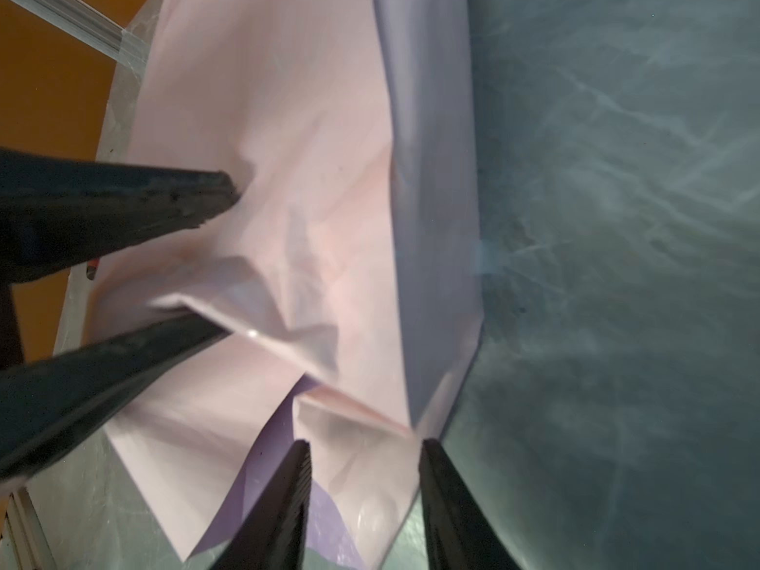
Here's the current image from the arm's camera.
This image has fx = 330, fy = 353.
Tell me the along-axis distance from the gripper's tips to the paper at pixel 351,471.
Approx. 26 millimeters
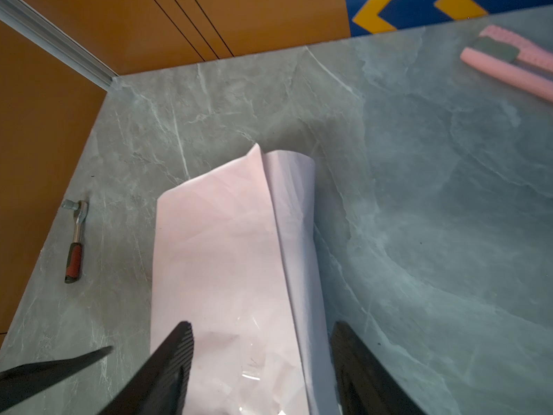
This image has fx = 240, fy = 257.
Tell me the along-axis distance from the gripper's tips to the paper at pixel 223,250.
Approx. 94 millimeters
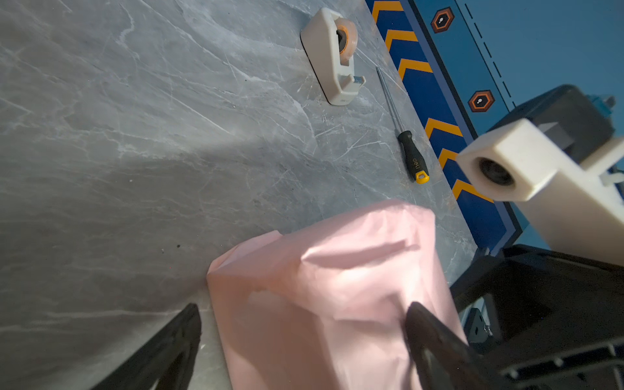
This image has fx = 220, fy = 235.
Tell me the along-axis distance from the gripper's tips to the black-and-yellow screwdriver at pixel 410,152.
Approx. 331 millimeters
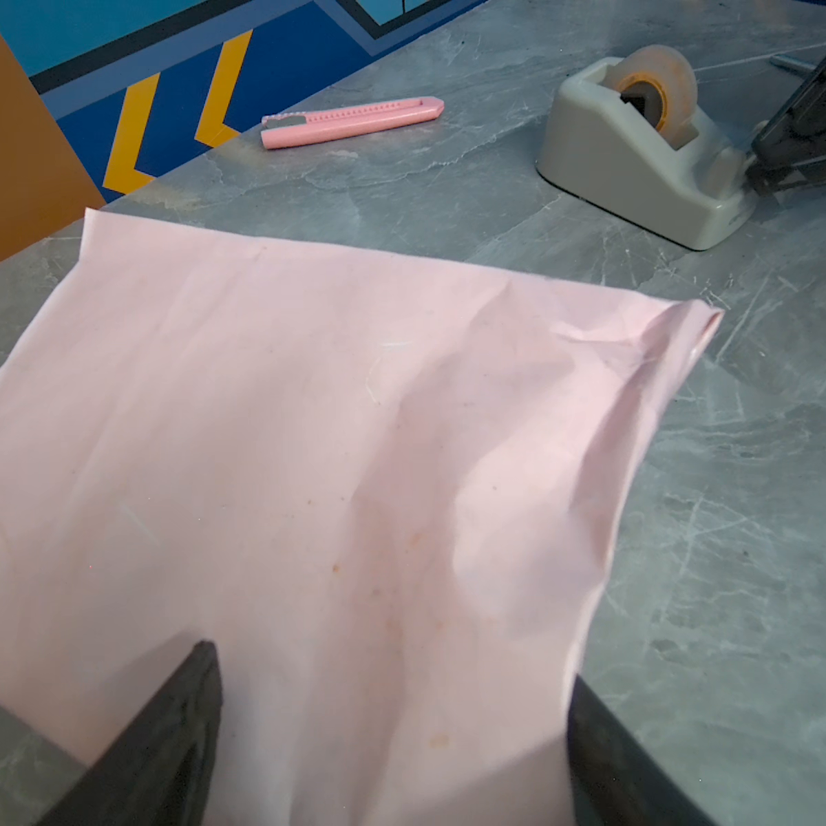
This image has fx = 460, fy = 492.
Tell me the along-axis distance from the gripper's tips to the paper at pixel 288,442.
Approx. 45 millimeters
